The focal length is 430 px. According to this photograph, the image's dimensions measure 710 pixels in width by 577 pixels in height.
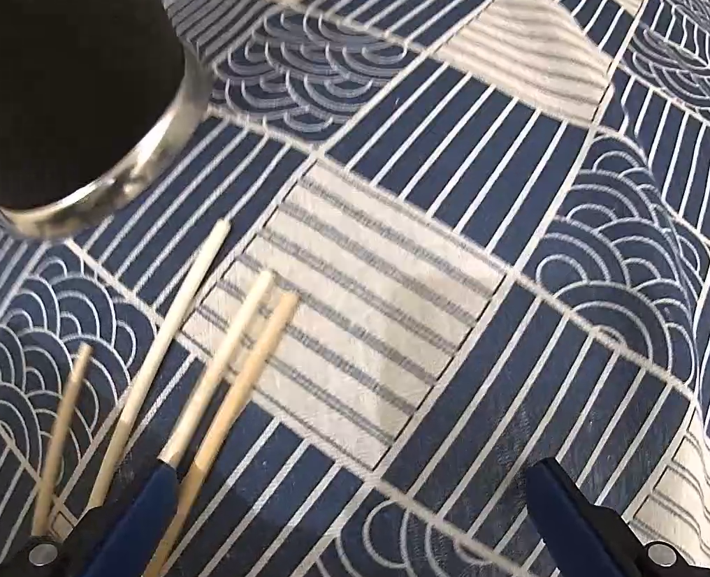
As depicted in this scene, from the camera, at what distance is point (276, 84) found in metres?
0.158

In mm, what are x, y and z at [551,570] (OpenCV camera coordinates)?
(60, 81, 97)

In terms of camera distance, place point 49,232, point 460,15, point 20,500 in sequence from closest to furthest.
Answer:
point 20,500 < point 49,232 < point 460,15

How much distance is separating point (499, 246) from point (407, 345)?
4.4cm

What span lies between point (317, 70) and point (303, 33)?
29 mm

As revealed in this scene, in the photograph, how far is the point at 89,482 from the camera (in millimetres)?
109

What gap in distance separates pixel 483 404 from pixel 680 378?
0.244 feet

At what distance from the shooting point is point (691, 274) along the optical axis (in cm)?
12.8

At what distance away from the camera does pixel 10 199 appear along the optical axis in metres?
0.122

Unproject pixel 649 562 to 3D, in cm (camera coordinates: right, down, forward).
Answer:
(5.8, 5.0, 5.5)

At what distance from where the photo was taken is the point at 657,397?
113 millimetres

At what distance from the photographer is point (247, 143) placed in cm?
14.8

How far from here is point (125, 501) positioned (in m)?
0.080

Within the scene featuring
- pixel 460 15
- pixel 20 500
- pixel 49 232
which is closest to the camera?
pixel 20 500

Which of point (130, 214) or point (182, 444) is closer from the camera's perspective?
point (182, 444)

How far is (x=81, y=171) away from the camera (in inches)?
4.97

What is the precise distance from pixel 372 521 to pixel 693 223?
166 mm

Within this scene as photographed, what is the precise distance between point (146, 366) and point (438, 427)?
0.090 metres

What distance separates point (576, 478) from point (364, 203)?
108 millimetres

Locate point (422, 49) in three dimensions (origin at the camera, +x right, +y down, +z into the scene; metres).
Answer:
(0.029, -0.104, 0.164)

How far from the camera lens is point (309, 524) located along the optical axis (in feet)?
0.345

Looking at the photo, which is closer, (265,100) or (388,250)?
(388,250)
